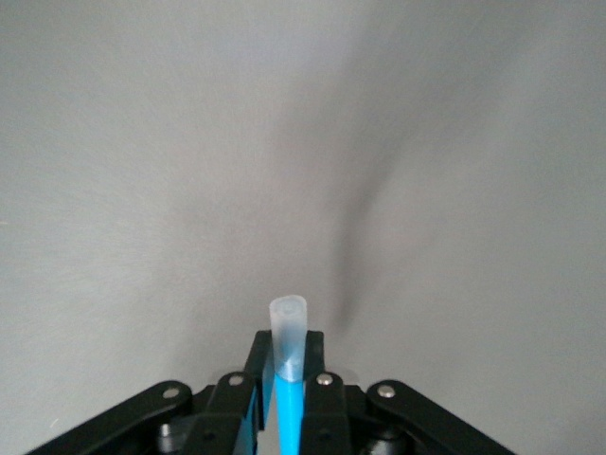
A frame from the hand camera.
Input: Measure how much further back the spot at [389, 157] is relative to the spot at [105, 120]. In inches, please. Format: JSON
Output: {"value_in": 1.3}
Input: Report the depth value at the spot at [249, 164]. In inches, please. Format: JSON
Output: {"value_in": 8.9}
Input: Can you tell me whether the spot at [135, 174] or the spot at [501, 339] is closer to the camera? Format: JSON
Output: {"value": "spot at [135, 174]"}
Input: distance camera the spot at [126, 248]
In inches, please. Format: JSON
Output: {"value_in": 9.2}
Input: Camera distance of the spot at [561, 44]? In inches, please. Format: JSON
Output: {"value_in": 9.1}
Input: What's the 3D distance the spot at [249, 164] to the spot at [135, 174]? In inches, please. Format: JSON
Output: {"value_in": 2.7}
